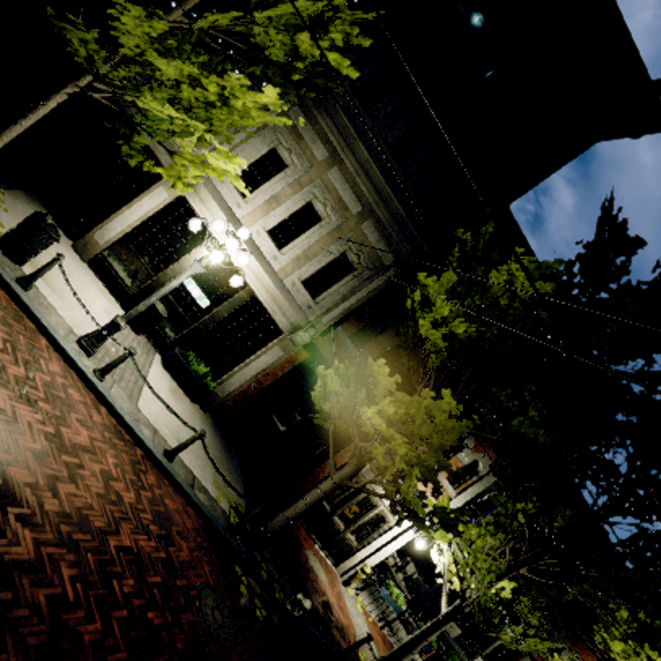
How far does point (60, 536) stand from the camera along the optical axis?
18.7 feet

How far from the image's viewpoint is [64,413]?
24.1 ft

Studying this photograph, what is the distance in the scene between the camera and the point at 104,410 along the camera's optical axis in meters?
8.65

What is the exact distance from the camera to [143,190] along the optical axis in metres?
12.5

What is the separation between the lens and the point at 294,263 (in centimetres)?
1332

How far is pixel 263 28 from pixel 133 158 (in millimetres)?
2874

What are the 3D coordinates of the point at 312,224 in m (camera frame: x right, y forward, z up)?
(-0.50, 13.38, 2.76)

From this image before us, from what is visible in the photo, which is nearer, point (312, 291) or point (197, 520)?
point (197, 520)

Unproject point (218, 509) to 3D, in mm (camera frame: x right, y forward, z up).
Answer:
(-2262, 10352, -3539)

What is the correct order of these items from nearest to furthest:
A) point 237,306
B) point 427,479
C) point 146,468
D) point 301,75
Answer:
point 301,75 → point 146,468 → point 427,479 → point 237,306

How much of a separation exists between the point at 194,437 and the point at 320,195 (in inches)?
271

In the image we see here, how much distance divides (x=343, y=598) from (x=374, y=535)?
6.88ft

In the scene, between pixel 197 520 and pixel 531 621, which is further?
pixel 531 621

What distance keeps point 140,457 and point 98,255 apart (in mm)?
5855

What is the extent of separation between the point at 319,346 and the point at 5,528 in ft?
33.0

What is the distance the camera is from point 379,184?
13.2m

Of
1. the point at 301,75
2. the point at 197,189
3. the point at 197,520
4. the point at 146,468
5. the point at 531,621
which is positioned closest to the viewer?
the point at 301,75

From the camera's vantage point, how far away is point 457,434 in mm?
9992

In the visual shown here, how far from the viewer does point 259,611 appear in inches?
374

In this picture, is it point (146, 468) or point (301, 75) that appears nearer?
point (301, 75)

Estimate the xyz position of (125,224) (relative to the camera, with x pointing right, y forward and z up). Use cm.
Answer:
(-504, 1219, 261)

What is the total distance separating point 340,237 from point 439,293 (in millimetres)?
2800

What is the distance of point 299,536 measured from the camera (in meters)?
15.0
